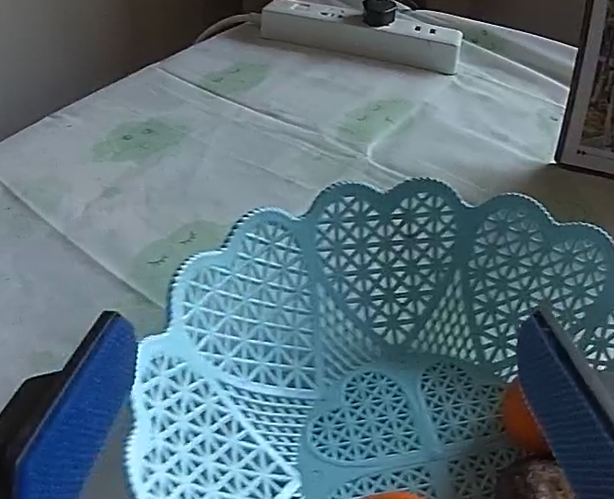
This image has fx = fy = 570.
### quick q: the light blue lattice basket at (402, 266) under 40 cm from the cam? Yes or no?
yes

